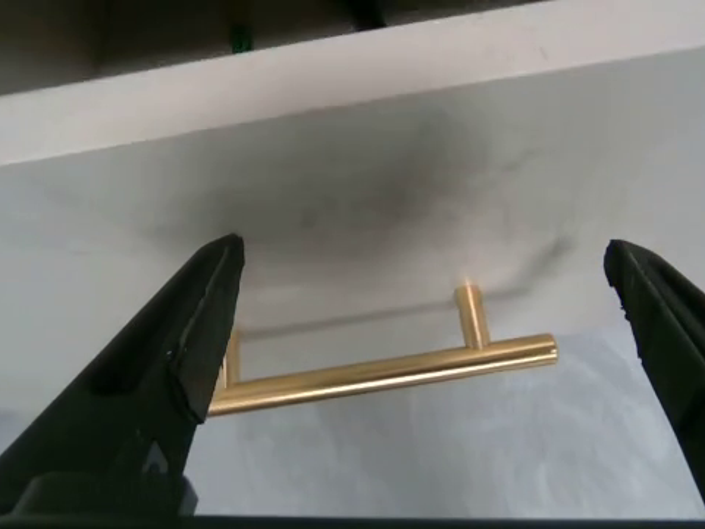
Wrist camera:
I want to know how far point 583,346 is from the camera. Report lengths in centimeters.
approx. 59.9 cm

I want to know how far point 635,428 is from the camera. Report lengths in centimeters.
approx. 55.4 cm

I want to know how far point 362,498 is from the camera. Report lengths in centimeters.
approx. 59.1 cm

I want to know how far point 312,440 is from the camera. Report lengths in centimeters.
approx. 63.0 cm

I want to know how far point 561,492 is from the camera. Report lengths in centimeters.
approx. 54.7 cm

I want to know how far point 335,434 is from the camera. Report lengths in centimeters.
approx. 62.7 cm

